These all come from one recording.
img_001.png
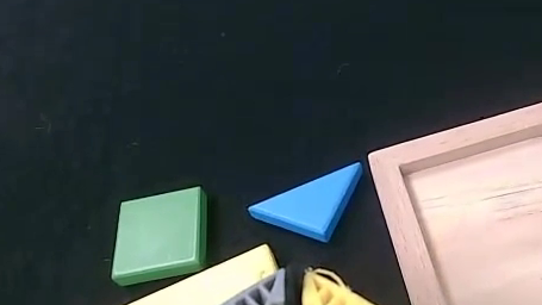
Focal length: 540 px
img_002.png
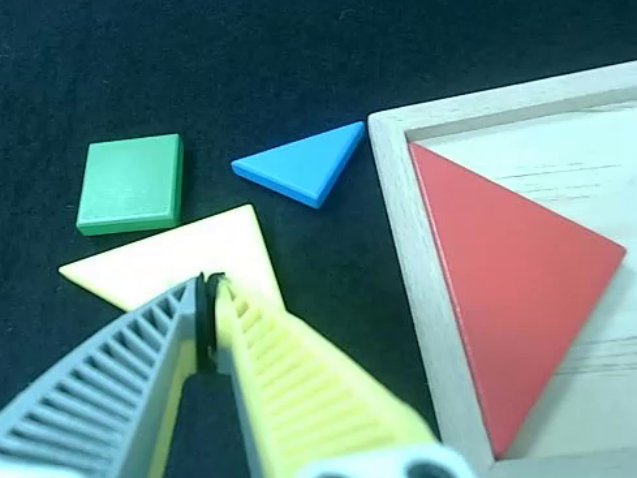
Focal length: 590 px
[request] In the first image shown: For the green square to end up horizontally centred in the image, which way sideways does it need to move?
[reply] right
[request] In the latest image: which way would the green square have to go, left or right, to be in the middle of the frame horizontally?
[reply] right
